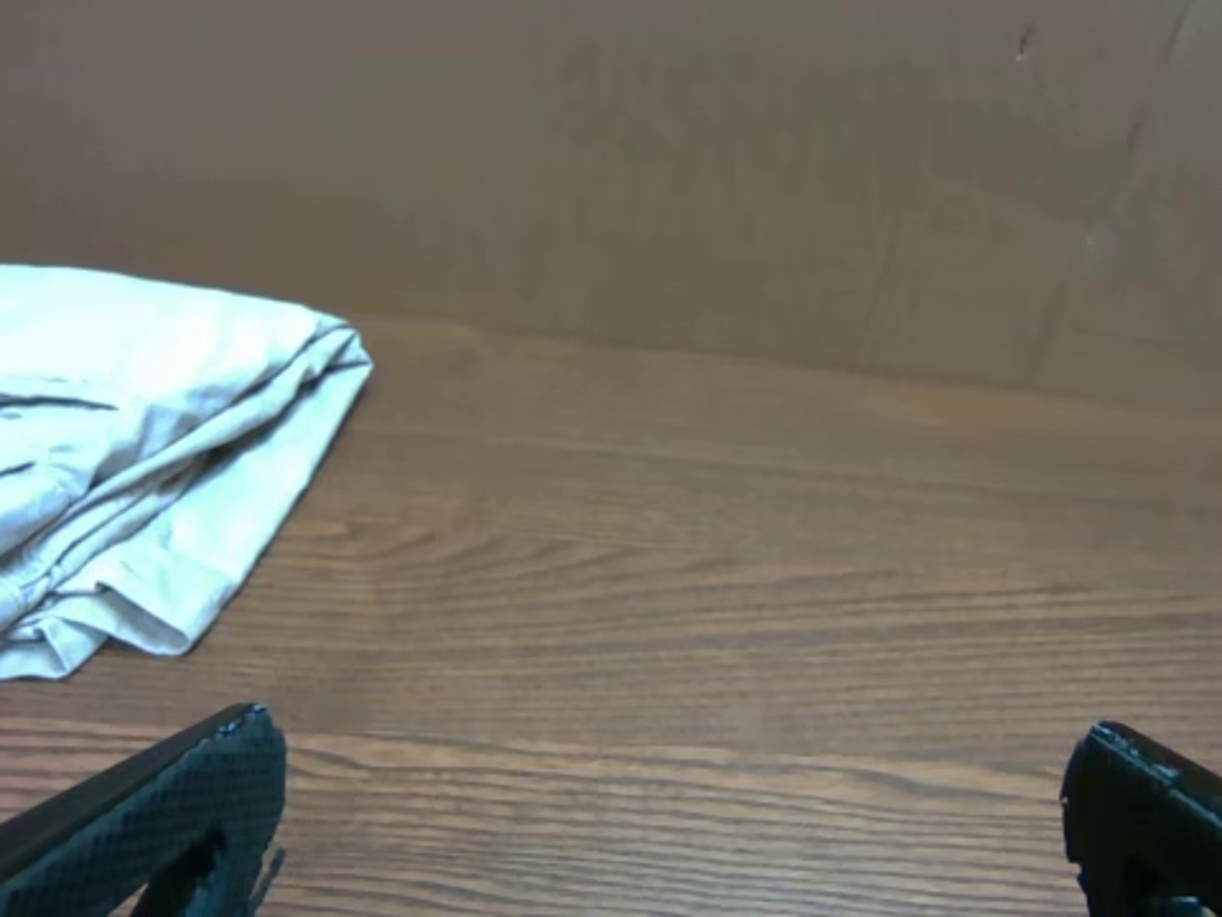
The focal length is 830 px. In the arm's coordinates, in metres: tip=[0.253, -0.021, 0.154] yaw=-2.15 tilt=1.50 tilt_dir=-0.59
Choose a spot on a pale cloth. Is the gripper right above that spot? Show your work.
Pale cloth: pixel (105, 408)
Spot straight below the gripper: below the picture
Gap right in the picture ≈ -0.229 m
Gap up in the picture ≈ 0.246 m
Picture right, in the arm's axes = (cos(yaw), sin(yaw)) = (cos(-2.15), sin(-2.15)) = (-0.547, -0.837)
Picture up, in the arm's axes = (-sin(yaw), cos(yaw)) = (0.837, -0.547)
Move = gap right * picture right + gap up * picture up = -0.229 * (-0.547, -0.837) + 0.246 * (0.837, -0.547) = (0.331, 0.057) m
New position = tip + move = (0.253, -0.021) + (0.331, 0.057) = (0.584, 0.036) m
Length of the move = sqrt(0.331^2 + 0.057^2) = 0.336 m
Lined up (within 0.02 m)? 0.336 >= 0.02, so no
